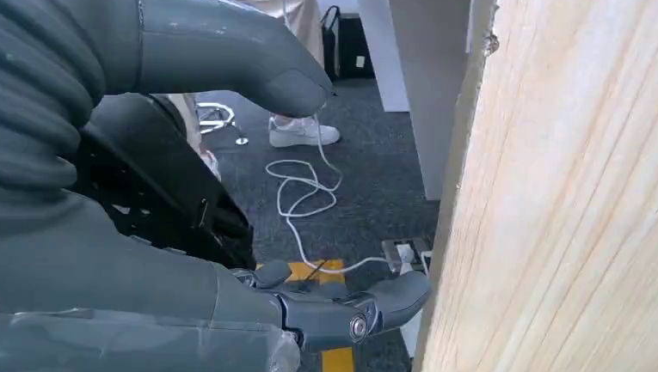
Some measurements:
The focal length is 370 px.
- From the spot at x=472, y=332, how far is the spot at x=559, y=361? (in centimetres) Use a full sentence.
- The real-world distance between the spot at x=472, y=332 and the spot at x=559, y=361 is approximately 7.1 centimetres.
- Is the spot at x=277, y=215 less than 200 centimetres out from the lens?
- yes
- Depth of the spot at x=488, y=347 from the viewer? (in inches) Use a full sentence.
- The spot at x=488, y=347 appears at a camera distance of 8.9 inches.
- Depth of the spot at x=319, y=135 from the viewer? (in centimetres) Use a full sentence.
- The distance between the lens and the spot at x=319, y=135 is 151.9 centimetres.
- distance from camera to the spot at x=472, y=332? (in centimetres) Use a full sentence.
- Measured from the camera, the spot at x=472, y=332 is 21.7 centimetres away.
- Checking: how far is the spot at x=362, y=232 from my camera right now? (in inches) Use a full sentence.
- From the viewpoint of this photo, the spot at x=362, y=232 is 44.3 inches away.
